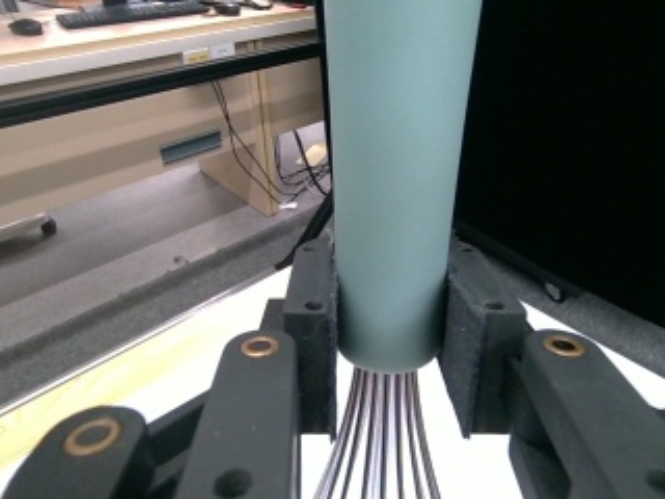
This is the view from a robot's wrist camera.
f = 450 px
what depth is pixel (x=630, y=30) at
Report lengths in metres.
0.702

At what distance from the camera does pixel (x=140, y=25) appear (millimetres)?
1314

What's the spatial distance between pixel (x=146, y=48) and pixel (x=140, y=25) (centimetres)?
16.3

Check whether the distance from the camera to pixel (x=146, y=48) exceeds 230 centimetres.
no

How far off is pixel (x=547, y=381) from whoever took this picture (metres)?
0.064

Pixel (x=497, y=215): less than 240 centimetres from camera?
yes

